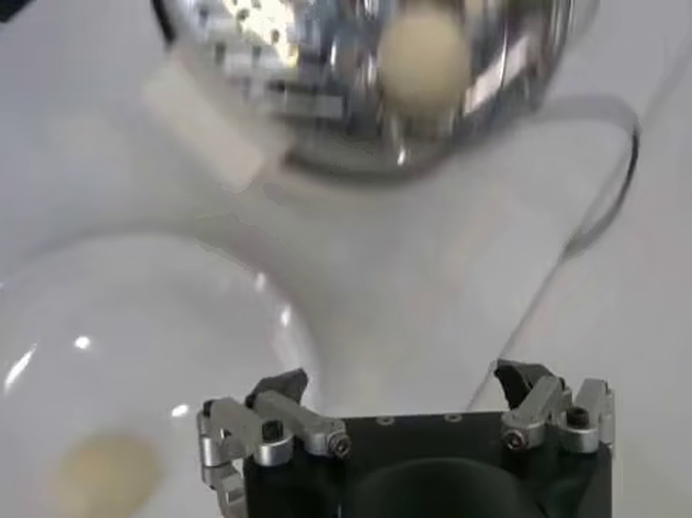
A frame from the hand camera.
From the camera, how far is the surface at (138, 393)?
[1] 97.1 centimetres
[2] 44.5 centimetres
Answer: [2] 44.5 centimetres
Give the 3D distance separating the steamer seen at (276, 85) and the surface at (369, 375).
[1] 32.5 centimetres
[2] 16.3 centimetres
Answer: [1] 32.5 centimetres
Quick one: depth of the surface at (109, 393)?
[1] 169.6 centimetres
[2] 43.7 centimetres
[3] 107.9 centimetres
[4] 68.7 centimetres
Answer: [2] 43.7 centimetres
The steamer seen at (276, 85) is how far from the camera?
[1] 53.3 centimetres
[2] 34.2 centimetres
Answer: [2] 34.2 centimetres
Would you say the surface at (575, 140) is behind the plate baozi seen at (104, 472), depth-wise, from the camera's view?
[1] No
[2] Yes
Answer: [2] Yes
